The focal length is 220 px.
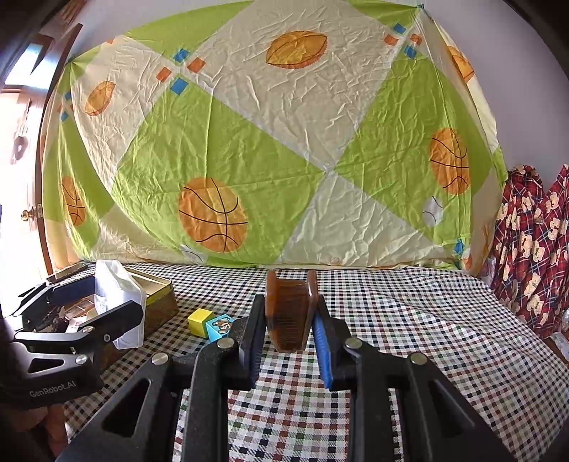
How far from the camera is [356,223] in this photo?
425 millimetres

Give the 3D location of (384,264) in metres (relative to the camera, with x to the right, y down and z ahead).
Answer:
(0.214, 0.044, 0.445)

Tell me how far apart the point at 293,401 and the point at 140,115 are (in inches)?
24.00

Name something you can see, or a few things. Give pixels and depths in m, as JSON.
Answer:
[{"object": "brown comb", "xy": [290, 309], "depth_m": 0.106}, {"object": "yellow cube", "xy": [200, 322], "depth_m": 0.248}, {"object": "blue cube", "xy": [221, 329], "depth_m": 0.228}]

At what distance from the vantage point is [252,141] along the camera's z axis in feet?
1.278

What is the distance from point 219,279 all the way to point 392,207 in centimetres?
38.6

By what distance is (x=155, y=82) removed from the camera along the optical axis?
34.3 cm

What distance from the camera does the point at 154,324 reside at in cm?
25.4

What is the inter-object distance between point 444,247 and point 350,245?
0.242 m

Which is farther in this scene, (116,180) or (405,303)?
(116,180)

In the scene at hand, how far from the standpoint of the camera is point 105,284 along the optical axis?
133 millimetres

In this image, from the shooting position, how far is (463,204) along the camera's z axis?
0.386m

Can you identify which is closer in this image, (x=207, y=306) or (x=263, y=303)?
(x=263, y=303)

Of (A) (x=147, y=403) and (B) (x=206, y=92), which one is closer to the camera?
(A) (x=147, y=403)

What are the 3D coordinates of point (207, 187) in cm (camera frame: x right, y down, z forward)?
(-16.2, -11.7, 41.3)

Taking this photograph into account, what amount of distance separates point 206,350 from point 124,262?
1.970 feet

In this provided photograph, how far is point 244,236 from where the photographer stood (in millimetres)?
438

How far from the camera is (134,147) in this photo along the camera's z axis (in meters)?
0.386
